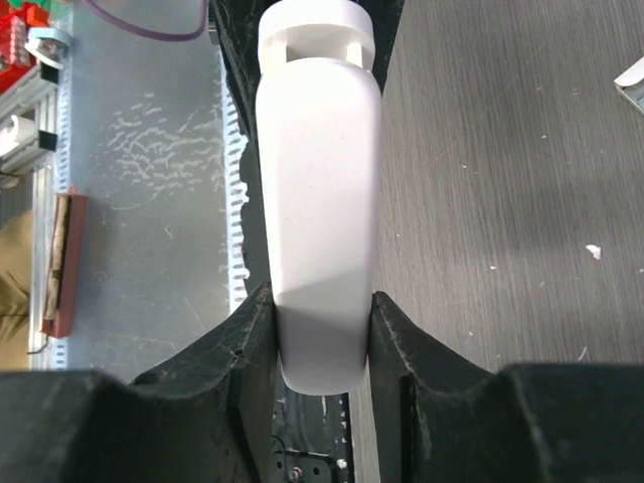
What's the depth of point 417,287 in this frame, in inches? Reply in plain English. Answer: Relative to the camera, point 417,287 sits at a depth of 13.1 in.
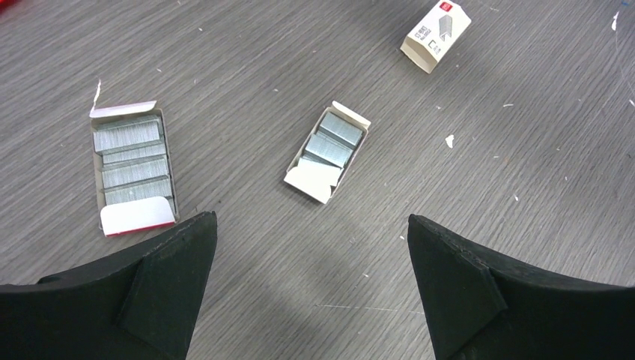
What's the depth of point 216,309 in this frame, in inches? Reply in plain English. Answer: Relative to the camera, point 216,309 sits at a depth of 7.0 in.
